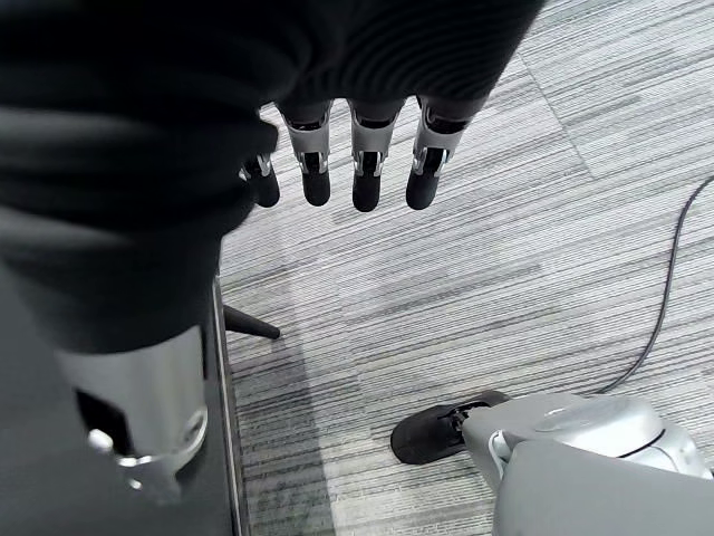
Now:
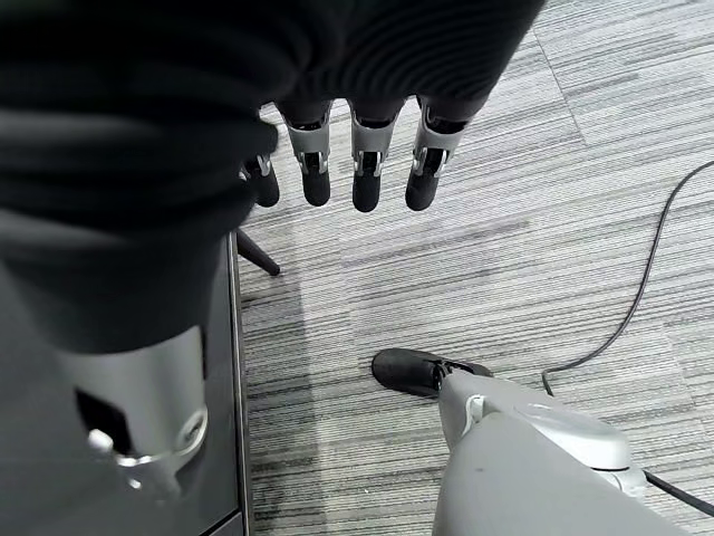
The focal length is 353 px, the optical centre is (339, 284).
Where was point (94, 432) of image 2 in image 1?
on the gripper
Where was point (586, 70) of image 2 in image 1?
[583, 97]
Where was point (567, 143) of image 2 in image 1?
[572, 176]
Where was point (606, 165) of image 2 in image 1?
[617, 198]
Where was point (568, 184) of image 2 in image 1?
[578, 221]
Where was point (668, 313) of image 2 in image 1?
[706, 359]
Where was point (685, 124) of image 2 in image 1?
[698, 146]
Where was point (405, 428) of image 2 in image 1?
[429, 507]
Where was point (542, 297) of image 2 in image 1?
[565, 349]
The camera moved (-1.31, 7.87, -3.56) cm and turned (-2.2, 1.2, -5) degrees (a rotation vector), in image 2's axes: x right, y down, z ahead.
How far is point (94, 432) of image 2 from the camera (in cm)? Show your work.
Match in image 1: it moves with the camera, so can't triangulate
Depth by eye ≈ 6.9 cm
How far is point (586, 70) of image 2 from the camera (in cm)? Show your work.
Match in image 1: (583, 97)
Lens distortion: small
With the camera's turn undone = (583, 97) rotated by (2.2, -1.2, 5) degrees = (593, 104)
Shift in y = 104 - 70 = 34 px
Pixels from centre = 104 - 284 = -180 px
Depth = (focal length · move down - pixels from centre · move ahead) / shift = (353 · 7.87 - (-180) · (-3.56)) / 34 = (2778.11 - 640.8) / 34 = 2137.31 / 34 = 62.9 cm
